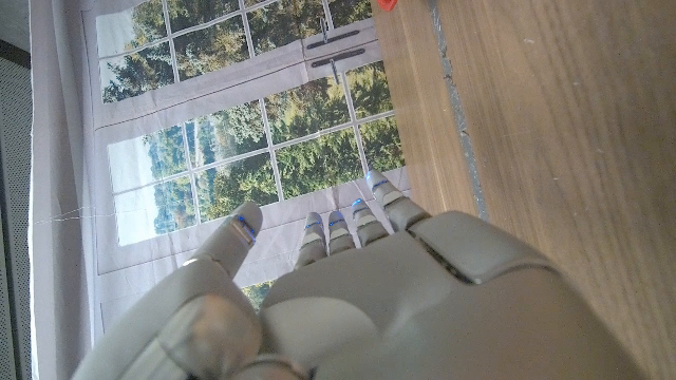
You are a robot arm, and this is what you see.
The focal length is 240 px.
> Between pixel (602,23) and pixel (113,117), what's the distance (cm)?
It's about 84.6 cm.
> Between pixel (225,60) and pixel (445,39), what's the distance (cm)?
It's about 53.5 cm.
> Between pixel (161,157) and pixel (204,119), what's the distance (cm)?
It's about 13.6 cm.
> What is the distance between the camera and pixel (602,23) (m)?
0.112 m, roughly.
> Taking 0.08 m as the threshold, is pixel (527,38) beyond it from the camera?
yes
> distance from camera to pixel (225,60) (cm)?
58.9 cm.
